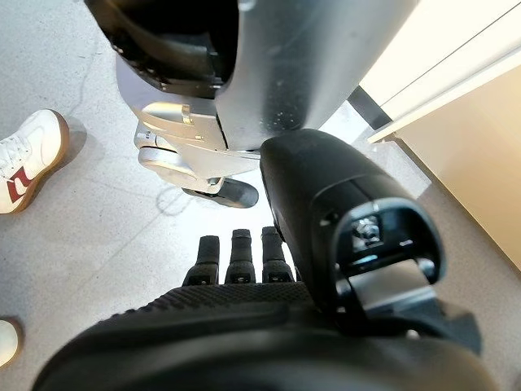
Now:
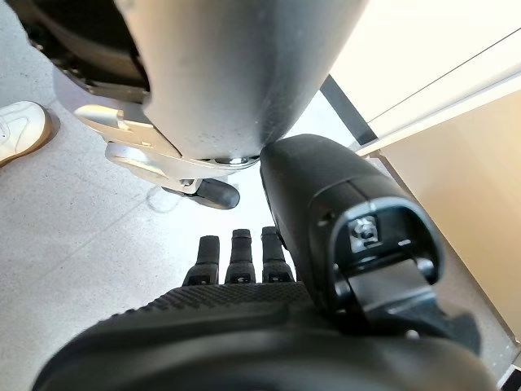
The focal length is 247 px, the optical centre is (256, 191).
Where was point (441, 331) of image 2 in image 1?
on the gripper
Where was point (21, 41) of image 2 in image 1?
[37, 66]
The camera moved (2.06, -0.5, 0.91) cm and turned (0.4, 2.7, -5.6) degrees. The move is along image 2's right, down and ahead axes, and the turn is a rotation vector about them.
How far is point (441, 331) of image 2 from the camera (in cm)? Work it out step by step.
Match in image 1: it moves with the camera, so can't triangulate
Estimated depth ~ 4.6 cm
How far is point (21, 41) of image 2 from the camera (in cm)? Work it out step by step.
Match in image 1: (37, 66)
Lens distortion: small
With the camera's turn undone = (37, 66) rotated by (-0.4, -2.7, 5.6) degrees = (30, 41)
Parallax in x = 30 - 21 = 9 px, too small to triangulate
Estimated depth ~ 62.1 cm
